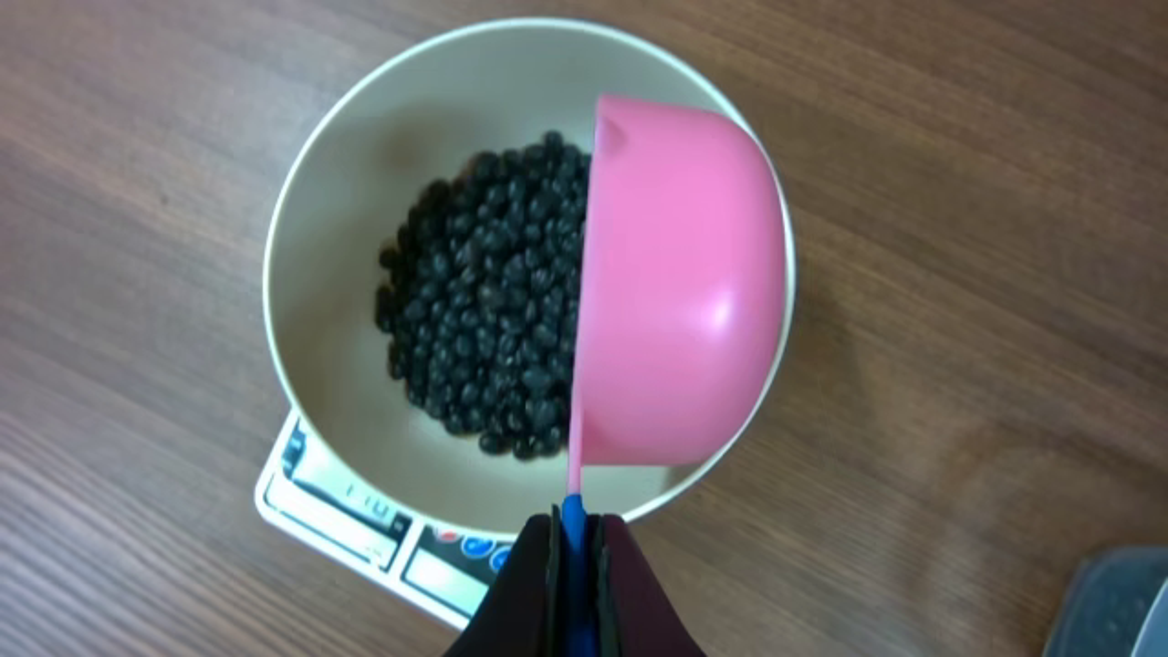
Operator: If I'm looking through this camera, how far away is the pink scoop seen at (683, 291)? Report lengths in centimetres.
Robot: 8.7 centimetres
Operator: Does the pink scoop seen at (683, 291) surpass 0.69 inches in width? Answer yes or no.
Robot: yes
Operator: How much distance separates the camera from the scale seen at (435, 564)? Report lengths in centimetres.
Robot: 25.7 centimetres
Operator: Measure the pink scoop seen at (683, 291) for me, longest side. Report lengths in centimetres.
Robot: 6.0 centimetres
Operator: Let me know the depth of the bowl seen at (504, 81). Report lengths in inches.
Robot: 8.4 inches
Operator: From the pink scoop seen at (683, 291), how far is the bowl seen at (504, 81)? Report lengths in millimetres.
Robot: 158 millimetres
